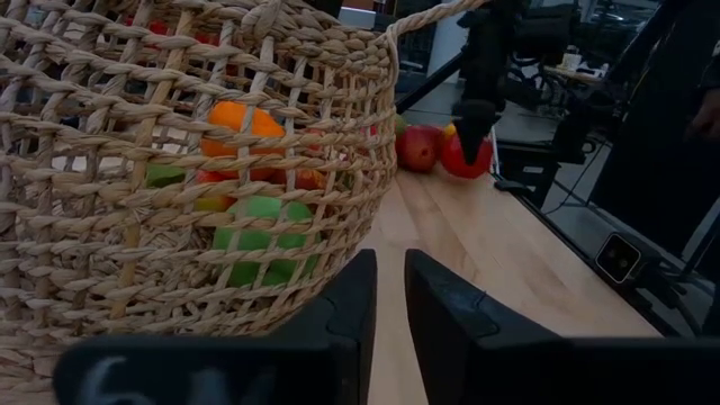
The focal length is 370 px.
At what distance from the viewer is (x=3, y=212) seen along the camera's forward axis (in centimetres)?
9.6

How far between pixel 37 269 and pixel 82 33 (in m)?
0.07

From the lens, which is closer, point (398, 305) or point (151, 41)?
point (151, 41)

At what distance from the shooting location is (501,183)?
2.052 feet

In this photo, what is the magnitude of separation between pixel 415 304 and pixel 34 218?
0.346 feet

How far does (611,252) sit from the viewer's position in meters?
0.39

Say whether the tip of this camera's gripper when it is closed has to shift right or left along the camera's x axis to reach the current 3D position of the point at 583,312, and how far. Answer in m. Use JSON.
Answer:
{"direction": "right", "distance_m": 0.203}

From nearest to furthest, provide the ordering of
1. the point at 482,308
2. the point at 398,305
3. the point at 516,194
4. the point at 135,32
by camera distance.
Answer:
the point at 482,308 → the point at 135,32 → the point at 398,305 → the point at 516,194

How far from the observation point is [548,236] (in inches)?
18.89

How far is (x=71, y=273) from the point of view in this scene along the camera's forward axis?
10.1 cm

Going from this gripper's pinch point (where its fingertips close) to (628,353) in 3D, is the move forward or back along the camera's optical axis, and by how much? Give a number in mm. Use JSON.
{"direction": "back", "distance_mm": 74}

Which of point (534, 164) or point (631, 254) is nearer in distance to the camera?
point (631, 254)

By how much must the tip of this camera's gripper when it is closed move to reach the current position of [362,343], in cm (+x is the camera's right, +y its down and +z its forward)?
(-1.0, 0.4, -4.9)

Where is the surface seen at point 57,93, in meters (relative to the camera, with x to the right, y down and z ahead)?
(-0.079, -0.029, 0.094)

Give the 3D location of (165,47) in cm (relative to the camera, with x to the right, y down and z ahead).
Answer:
(-5.3, -4.3, 9.8)

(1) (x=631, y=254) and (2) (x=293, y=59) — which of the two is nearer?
(2) (x=293, y=59)

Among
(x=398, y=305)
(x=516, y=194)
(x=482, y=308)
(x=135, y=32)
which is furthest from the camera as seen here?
(x=516, y=194)

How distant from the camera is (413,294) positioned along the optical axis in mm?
94

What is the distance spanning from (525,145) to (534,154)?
0.087 ft

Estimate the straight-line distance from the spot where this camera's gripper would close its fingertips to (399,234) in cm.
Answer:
33.3

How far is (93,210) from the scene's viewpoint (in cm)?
10.0

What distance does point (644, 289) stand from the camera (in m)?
0.36

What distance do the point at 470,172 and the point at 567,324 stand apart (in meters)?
0.33

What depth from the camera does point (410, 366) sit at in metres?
0.27

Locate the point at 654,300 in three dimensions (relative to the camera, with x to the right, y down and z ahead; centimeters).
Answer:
(28.3, 9.2, 35.0)

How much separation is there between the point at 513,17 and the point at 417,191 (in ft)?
0.91
